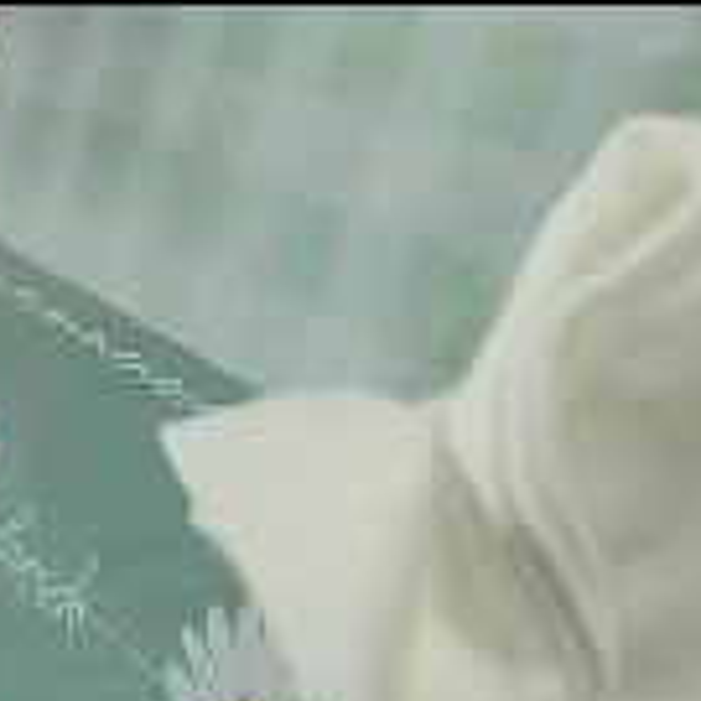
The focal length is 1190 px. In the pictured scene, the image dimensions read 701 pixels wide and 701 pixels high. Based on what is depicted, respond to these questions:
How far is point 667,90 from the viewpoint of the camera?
14.99 inches

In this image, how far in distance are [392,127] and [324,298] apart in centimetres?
7.0

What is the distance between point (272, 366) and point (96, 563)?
0.488 feet

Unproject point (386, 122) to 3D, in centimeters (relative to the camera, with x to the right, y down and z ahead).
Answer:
(1.4, -8.6, 46.8)

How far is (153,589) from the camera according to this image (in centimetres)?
52.9

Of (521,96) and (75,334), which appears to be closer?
(521,96)

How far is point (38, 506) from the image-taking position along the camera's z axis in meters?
0.609

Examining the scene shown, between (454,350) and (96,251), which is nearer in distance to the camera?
(454,350)

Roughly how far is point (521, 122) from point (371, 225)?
7.4 centimetres

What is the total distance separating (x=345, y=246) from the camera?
1.550 ft

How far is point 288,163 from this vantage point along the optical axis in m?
0.506

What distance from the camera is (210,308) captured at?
0.528 metres

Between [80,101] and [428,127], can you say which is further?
[80,101]

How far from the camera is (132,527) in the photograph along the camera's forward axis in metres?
0.547

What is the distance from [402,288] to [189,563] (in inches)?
6.31

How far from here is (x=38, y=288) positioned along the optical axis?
2.097 ft

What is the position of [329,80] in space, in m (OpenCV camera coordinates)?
(-0.008, -0.107, 0.496)

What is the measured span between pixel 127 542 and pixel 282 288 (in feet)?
0.484

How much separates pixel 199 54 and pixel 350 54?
10.4cm

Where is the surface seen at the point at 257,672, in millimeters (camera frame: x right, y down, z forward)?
(-38, 130, 471)

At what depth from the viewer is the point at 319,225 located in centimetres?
48.6
